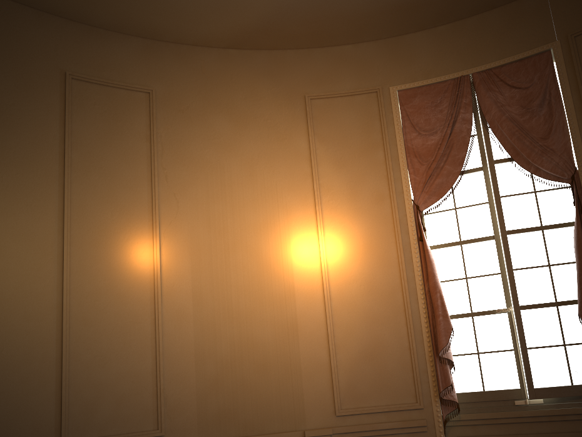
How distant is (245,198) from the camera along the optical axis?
4786 mm

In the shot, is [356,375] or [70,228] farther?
[356,375]

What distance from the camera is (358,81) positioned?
5.13 m

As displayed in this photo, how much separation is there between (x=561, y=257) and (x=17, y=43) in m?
4.52

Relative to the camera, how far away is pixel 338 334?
4531mm

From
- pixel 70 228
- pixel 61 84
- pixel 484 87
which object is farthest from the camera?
pixel 484 87

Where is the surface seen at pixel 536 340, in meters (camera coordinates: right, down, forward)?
(1.92, 0.95, 4.27)

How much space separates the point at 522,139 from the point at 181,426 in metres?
3.53

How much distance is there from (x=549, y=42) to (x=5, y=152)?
4.30m

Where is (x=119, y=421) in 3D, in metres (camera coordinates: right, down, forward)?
(-1.23, 1.45, 3.95)

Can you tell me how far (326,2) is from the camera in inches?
183

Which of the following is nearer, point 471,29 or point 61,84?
point 61,84

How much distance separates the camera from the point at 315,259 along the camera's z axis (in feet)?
15.4

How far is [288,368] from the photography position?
4.43 m

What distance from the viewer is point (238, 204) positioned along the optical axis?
4.76 metres

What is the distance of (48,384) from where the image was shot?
3.77 m

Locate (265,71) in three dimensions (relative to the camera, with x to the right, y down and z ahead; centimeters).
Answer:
(-23, -134, 516)

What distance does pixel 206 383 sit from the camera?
4265 mm

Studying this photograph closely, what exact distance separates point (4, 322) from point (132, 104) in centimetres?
199

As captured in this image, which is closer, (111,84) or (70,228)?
(70,228)

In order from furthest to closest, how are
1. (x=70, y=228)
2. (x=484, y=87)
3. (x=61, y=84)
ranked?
(x=484, y=87) > (x=61, y=84) > (x=70, y=228)

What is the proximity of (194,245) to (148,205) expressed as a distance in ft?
1.58

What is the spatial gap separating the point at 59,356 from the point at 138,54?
2.58 m
